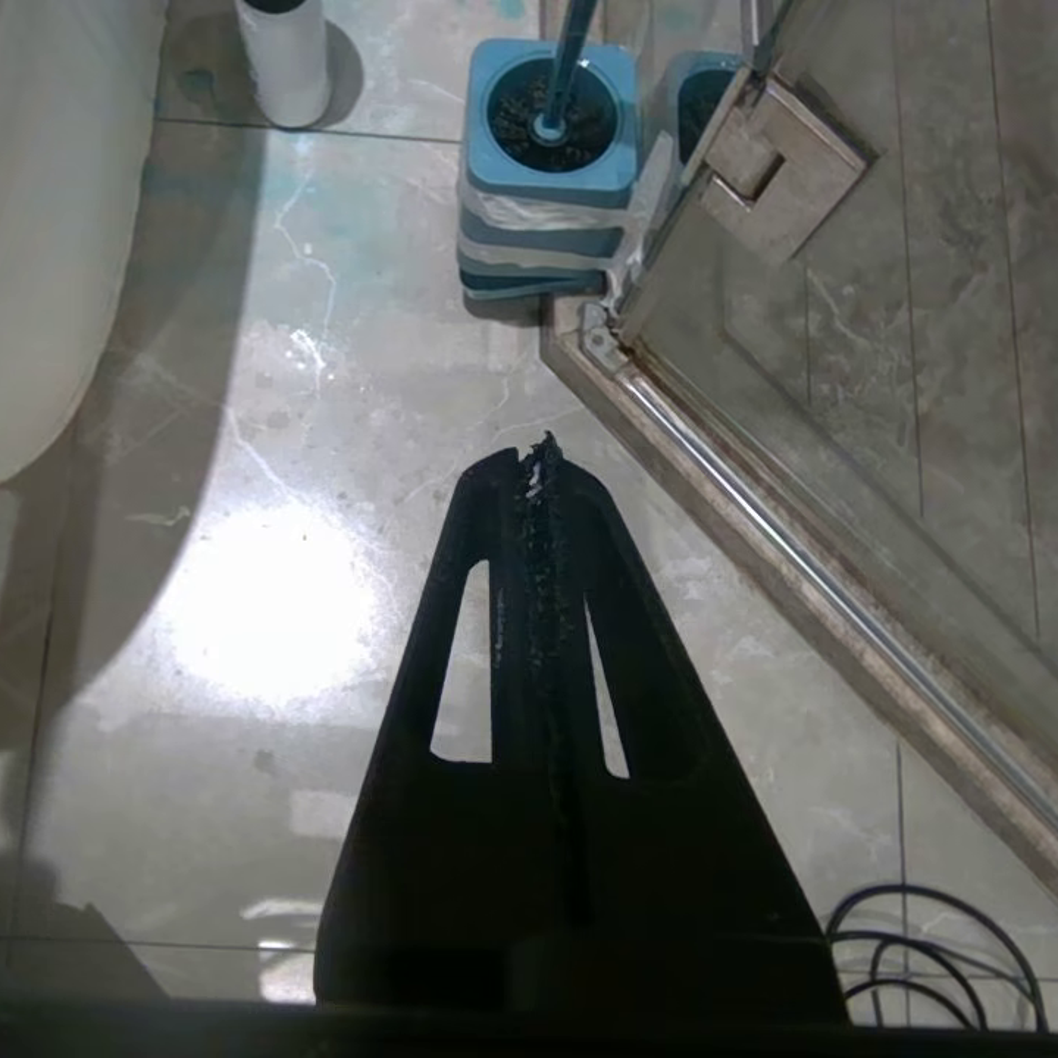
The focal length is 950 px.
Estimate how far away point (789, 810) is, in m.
0.628
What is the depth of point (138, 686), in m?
0.636
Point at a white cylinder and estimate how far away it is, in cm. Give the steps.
Location: (285, 58)
Opposite edges: (249, 66), (328, 59)
Apparent size = √((328 - 249)² + (66 - 59)²) = 79 px
Physical size ≈ 5.7 cm
Depth = focal length × physical size / apparent size = 950 × 5.7 / 79 = 68.5 cm
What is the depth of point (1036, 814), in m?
0.593
